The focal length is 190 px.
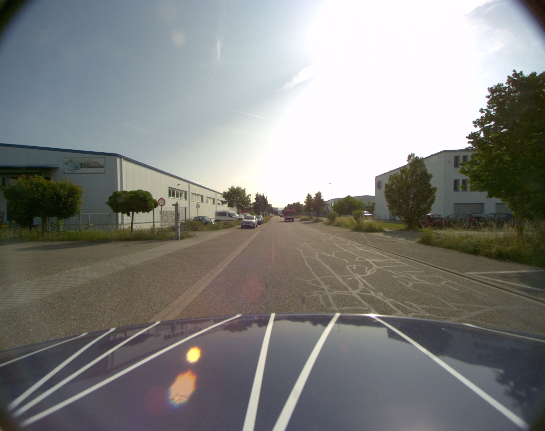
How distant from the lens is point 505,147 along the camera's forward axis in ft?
21.8

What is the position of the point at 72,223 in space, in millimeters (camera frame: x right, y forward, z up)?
(-20185, 19189, -556)

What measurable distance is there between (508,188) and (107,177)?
27.6 m

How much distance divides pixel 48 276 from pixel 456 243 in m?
14.1

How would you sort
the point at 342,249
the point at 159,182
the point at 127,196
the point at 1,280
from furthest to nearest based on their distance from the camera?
the point at 159,182 → the point at 127,196 → the point at 342,249 → the point at 1,280

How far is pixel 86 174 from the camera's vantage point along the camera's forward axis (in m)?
19.0

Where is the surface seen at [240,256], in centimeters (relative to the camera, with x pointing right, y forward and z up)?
(-140, 807, -164)

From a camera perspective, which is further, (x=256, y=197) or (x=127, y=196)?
(x=256, y=197)

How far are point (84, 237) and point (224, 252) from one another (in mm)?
10186

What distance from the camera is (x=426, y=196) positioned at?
16.2 metres

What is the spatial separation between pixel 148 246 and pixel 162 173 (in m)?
19.8

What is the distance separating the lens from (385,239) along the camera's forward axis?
12546 mm

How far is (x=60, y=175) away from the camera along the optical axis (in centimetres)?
1907

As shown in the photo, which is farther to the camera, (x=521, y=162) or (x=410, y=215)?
(x=410, y=215)

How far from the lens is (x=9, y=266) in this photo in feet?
20.6

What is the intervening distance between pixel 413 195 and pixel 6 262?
23572 mm

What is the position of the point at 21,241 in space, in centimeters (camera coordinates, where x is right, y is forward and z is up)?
(-1566, 1191, -147)

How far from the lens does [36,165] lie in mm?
19094

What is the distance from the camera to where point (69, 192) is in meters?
12.3

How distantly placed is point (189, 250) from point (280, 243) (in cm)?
517

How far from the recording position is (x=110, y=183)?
19.0m

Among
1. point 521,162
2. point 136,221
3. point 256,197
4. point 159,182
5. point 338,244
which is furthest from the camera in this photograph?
point 256,197
